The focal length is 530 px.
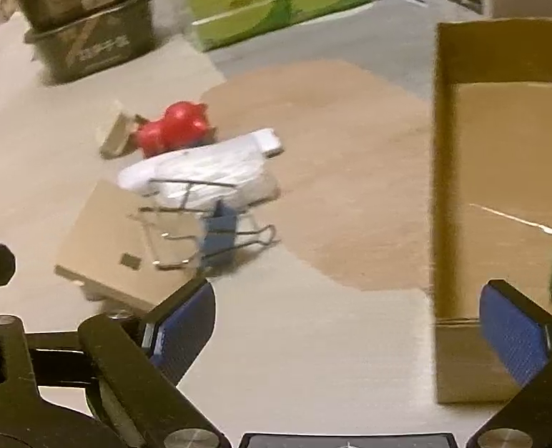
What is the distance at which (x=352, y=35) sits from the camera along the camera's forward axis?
617 millimetres

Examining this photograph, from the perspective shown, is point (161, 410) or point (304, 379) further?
point (304, 379)

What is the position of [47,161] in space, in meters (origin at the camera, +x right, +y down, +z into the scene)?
(-0.243, -0.059, 0.528)

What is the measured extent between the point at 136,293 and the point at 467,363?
0.194 meters

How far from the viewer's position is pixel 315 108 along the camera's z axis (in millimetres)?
493

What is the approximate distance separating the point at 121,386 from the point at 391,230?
11.28 inches

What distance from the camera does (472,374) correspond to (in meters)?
0.221

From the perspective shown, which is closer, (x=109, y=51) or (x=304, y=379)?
(x=304, y=379)

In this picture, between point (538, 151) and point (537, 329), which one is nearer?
point (537, 329)

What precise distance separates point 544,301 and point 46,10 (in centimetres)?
68.9

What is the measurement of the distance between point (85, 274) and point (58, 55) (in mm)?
500

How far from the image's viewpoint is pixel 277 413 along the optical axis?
0.855 ft

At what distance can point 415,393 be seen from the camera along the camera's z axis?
0.250 metres

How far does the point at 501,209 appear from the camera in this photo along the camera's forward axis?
33.2cm

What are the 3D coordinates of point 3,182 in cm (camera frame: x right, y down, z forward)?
(-29.3, -3.6, 52.0)

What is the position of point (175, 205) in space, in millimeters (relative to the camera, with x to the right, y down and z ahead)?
(-73, -13, 386)

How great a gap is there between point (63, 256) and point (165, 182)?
117 millimetres

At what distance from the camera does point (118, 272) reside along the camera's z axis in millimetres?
319

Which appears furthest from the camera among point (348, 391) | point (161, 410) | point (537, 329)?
point (348, 391)

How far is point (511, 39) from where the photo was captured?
0.419 metres

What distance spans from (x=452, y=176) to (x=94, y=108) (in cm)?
43.7

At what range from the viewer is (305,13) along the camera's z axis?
68.2cm

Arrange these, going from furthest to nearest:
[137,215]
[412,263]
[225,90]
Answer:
[225,90] > [137,215] > [412,263]
